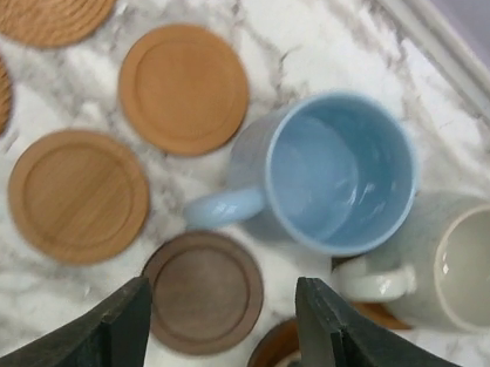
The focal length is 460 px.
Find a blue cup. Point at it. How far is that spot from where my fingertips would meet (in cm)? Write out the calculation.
Where the fingertips would meet: at (223, 285), depth ≈ 14.9 cm
Blue cup: at (321, 176), depth ≈ 34.3 cm
Ahead = object depth - fingertip depth = 34.3 - 14.9 = 19.4 cm
Right of the fingertips ≈ 6.4 cm
Down from the fingertips ≈ -5.7 cm
Straight-line distance = √(ahead² + right² + down²) = √(19.4² + 6.4² + (-5.7)²) = 21.2 cm
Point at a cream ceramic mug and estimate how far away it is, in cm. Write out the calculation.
Position in the image: (457, 267)
Edge pixels: (416, 325), (469, 196)
Apparent span = √((469 - 416)² + (325 - 196)²) = 139 px
Real span ≈ 8.9 cm
Distance from the camera = focal length · real span / apparent span = 460 · 8.9 / 139 = 29.5 cm
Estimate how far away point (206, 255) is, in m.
0.328
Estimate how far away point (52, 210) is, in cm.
30.3
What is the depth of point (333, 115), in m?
0.296
